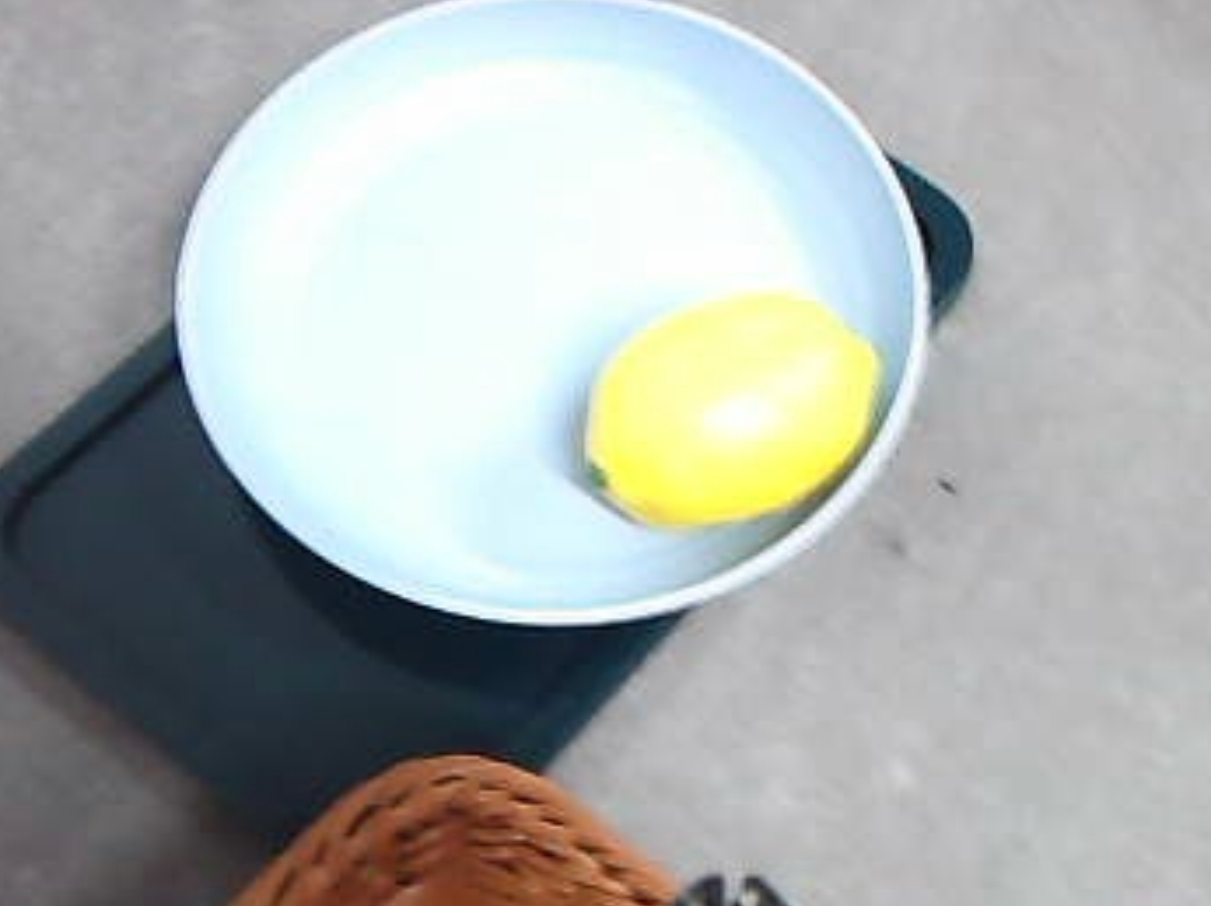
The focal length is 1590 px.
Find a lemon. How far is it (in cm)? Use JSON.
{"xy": [729, 407], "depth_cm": 39.3}
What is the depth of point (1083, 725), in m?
0.425
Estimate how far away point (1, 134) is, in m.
0.482
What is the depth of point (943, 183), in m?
0.492
